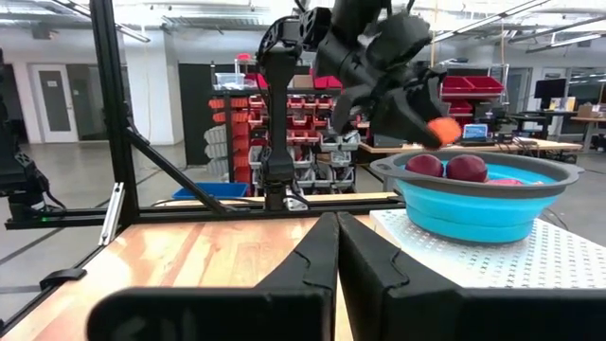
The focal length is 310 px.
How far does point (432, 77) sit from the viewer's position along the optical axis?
0.39 metres

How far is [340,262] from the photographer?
0.288ft

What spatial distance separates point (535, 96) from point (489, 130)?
301.6 centimetres

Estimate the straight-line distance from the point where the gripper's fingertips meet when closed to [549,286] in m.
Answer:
0.27

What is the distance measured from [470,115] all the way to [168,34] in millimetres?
5114

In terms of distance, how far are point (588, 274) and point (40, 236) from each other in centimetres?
360.4

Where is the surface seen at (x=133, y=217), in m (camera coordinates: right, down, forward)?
(-0.425, 0.110, 0.759)

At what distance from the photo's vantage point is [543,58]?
514.7 cm

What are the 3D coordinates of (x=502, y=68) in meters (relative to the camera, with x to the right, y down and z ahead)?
(3.289, -1.735, 5.069)

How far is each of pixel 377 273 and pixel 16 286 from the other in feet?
9.02

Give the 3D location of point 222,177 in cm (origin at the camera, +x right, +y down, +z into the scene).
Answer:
(-80.3, 4.5, 303.2)

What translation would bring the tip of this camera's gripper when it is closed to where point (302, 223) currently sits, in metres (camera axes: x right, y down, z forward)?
(-0.016, 0.106, 0.657)

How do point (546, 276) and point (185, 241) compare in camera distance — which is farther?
point (185, 241)

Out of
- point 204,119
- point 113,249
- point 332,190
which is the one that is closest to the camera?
point 113,249

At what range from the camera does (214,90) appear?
2.80 m

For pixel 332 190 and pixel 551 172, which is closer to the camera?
pixel 551 172

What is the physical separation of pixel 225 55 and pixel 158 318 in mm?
5742

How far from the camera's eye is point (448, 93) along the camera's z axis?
15.666ft

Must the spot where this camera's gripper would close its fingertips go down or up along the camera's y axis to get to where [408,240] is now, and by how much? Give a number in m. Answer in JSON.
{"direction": "down", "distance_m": 0.060}

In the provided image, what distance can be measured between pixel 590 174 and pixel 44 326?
6.14m

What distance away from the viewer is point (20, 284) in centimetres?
198.2

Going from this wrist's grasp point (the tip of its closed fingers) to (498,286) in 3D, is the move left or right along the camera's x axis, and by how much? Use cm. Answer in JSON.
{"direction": "right", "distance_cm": 16.0}

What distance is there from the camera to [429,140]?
1.101 feet

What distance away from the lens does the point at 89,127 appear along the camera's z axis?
5.21 m

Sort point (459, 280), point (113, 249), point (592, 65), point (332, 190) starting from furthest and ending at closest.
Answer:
1. point (592, 65)
2. point (332, 190)
3. point (113, 249)
4. point (459, 280)

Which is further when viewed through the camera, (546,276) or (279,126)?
(279,126)

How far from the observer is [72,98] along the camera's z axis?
5.08 meters
